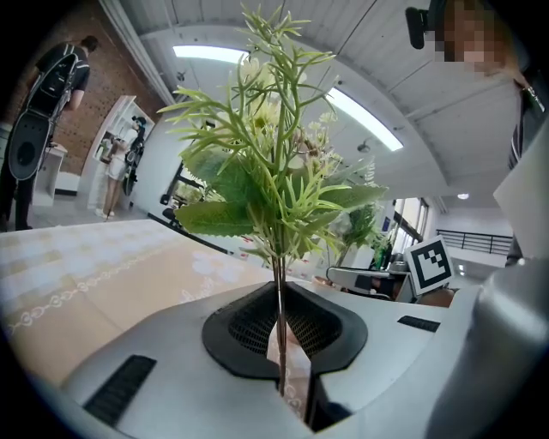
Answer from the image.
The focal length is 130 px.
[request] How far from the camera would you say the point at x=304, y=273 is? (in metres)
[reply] 2.499
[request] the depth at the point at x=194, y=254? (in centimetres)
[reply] 36.4
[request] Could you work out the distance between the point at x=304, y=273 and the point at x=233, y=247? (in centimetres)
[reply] 149.8
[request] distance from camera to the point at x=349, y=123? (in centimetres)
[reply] 163.5
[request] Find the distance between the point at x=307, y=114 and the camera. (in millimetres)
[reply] 1834
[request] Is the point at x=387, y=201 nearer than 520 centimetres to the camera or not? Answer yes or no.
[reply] Yes
